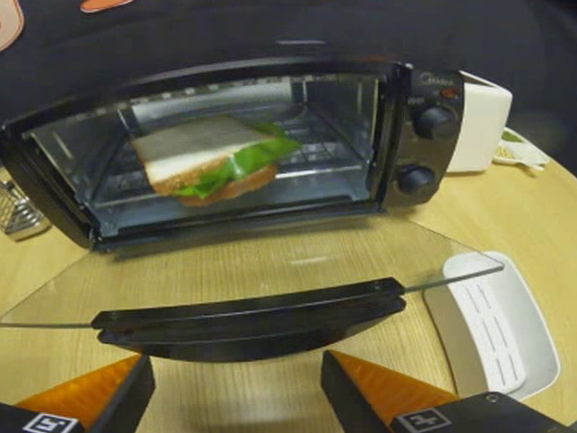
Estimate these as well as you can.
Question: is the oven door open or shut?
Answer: open, folded down

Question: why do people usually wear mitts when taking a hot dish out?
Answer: to avoid burning their hands

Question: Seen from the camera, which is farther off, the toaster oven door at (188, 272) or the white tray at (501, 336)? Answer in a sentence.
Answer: In terms of distance to the camera, between the toaster oven door at (188, 272) and the white tray at (501, 336) the larger belongs to the toaster oven door.

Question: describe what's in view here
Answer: A black toaster oven sits on a light wood table with a sandwich with green leaves inside it. A white container is on the right, and a white object stands behind the oven's control panel. The gripper's two orange-and-black fingers show at the bottom.

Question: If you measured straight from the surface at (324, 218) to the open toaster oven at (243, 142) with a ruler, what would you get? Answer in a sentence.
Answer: Going straight from the surface at (324, 218) to the open toaster oven at (243, 142) covers 109 mm.

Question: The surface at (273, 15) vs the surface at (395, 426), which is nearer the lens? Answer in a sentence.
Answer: Looking at the surface at (273, 15) and the surface at (395, 426), what sits nearer the lens is the surface at (395, 426).

